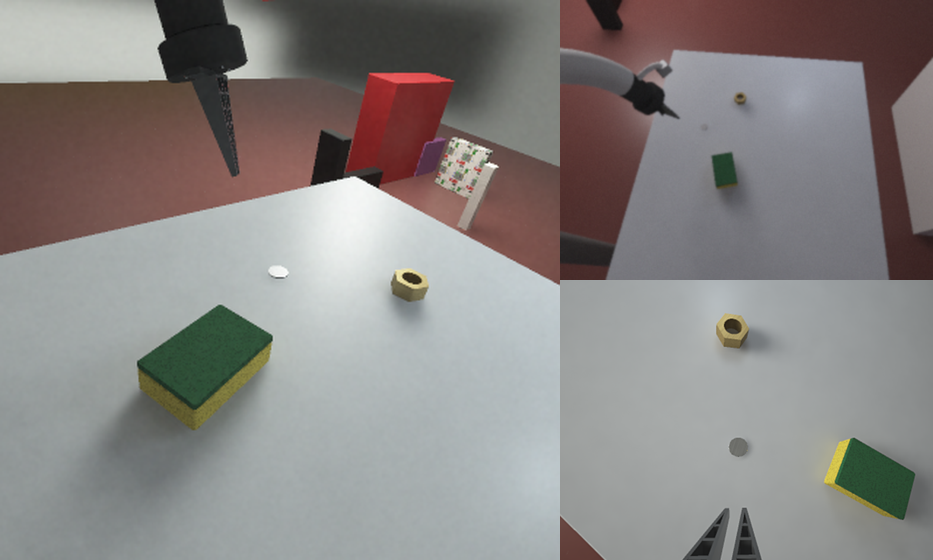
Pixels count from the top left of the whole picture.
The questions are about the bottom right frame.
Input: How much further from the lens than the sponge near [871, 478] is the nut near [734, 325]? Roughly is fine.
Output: 6 centimetres.
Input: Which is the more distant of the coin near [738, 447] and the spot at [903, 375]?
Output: The spot at [903, 375].
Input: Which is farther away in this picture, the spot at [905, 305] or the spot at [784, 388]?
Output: The spot at [905, 305].
